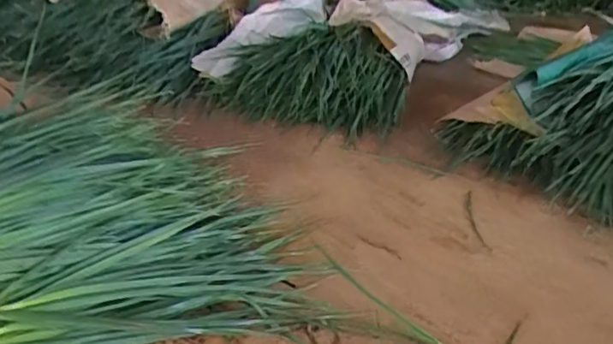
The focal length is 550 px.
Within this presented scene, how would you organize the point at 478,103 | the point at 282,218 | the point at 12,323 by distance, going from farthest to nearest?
1. the point at 478,103
2. the point at 282,218
3. the point at 12,323

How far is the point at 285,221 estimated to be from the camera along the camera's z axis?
39.27 inches

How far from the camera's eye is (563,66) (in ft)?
3.83

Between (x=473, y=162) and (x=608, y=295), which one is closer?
(x=608, y=295)

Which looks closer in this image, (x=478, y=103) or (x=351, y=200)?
(x=351, y=200)

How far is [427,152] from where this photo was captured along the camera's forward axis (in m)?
1.30

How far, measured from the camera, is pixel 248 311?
2.619 feet

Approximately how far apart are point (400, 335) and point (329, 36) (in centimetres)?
92.0

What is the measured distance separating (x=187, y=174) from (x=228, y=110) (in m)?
0.54

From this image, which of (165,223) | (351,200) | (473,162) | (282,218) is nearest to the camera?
(165,223)

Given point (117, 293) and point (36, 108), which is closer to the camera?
point (117, 293)

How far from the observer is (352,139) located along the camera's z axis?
1.30 metres

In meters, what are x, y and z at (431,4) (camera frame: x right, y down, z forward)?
(0.588, -0.784, 2.590)

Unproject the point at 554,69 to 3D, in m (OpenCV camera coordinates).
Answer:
(0.517, -0.213, 1.152)

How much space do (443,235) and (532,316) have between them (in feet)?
0.72

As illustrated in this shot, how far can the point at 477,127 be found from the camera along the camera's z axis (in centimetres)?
127.3

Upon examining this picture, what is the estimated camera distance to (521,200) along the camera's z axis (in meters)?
1.12

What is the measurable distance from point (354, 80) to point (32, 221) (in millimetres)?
860

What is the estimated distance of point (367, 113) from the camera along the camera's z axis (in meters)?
1.37

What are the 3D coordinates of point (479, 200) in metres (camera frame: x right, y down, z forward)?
(0.351, 0.058, 1.124)

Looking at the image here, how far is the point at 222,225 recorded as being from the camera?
3.067ft

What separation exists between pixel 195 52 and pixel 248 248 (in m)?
0.93

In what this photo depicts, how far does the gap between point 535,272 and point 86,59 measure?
158.5 centimetres
